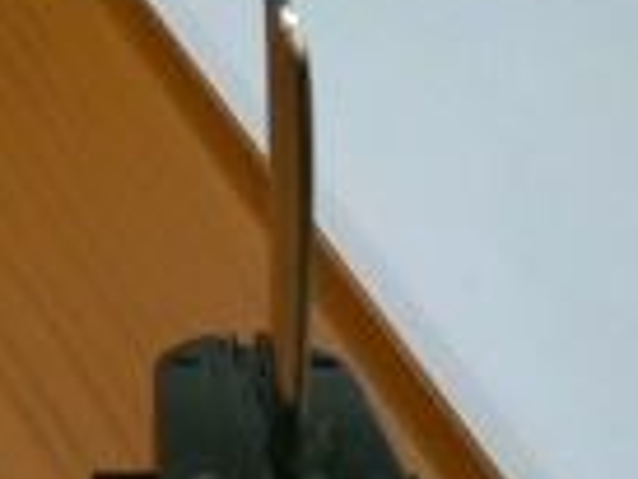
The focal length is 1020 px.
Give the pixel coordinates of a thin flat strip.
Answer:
[291, 202]

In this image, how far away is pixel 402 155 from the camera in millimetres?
304

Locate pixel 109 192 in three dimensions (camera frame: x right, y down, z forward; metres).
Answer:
(-0.057, -0.013, 0.272)

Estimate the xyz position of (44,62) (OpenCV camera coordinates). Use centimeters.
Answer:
(-8.2, -5.3, 29.9)

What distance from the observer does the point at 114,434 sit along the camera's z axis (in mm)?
227

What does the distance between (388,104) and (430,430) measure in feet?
0.378

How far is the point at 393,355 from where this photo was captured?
9.74 inches

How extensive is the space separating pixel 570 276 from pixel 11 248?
0.149 metres

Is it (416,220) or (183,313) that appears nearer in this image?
(183,313)

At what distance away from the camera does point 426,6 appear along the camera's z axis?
1.150ft

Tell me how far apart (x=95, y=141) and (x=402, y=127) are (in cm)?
9.1

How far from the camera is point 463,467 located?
0.234 m

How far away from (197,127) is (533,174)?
0.320ft

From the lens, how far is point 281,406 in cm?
8.8

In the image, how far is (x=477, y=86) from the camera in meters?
0.330

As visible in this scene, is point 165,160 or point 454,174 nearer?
point 165,160

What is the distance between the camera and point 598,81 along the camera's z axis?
0.341 meters

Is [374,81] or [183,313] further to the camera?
[374,81]
